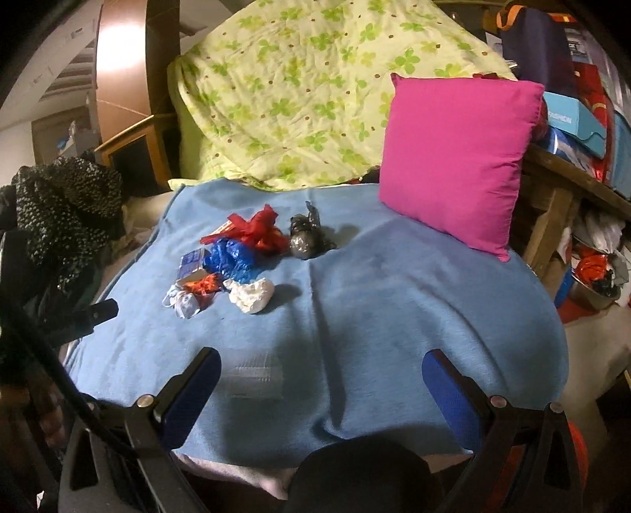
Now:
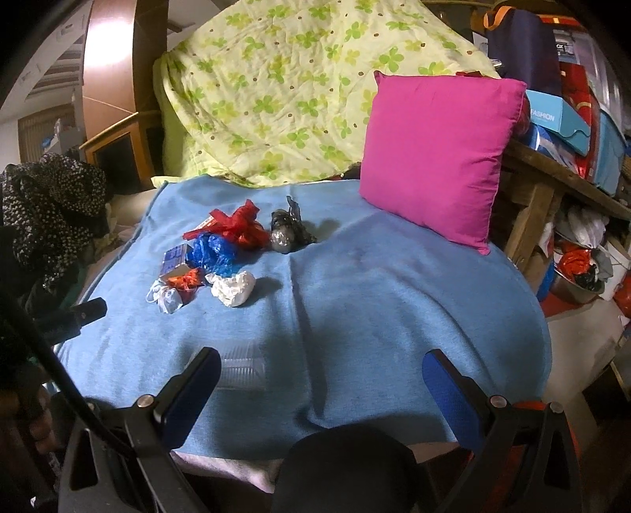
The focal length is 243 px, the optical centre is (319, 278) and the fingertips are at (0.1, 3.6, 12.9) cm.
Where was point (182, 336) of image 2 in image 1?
[199, 341]
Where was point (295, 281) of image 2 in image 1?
[315, 288]
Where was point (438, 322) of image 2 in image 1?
[458, 332]
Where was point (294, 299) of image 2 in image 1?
[313, 307]
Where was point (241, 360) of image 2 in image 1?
[258, 368]
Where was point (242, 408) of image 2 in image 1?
[258, 416]
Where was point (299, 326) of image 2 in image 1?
[318, 334]
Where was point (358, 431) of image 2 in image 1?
[373, 441]
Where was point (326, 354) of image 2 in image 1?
[345, 364]
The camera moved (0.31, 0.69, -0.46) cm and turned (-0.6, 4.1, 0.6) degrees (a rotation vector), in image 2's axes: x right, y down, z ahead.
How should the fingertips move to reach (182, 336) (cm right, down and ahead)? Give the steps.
In image 1: (199, 341)
Lens distortion: too large to triangulate
Depth ≈ 30.3 cm
Right of the camera ≈ -19.7 cm
Down from the camera ≈ 8.3 cm
Offset = (right, down, depth) − fingertips = (-19.7, 8.3, 30.3) − (0.1, 3.6, 12.9) = (-19.8, 4.7, 17.4) cm
Between the fingers? no
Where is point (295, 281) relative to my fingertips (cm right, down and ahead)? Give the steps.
In image 1: (315, 288)
Lens distortion: small
Without the rotation = (315, 288) rotated by (0.6, -4.1, -0.6) degrees = (298, 286)
Disparity in y = 286 − 281 = 5 px, too small to triangulate
Depth ≈ 37.1 cm
Right of the camera = (x − centre x) × depth / focal length = (295 − 319) × 37.1 / 243 = -3.7 cm
Down from the camera = (y − centre y) × depth / focal length = (281 − 278) × 37.1 / 243 = 0.5 cm
Offset = (right, down, depth) − fingertips = (-3.7, 0.5, 37.1) − (0.1, 3.6, 12.9) = (-3.8, -3.1, 24.2) cm
Between the fingers? no
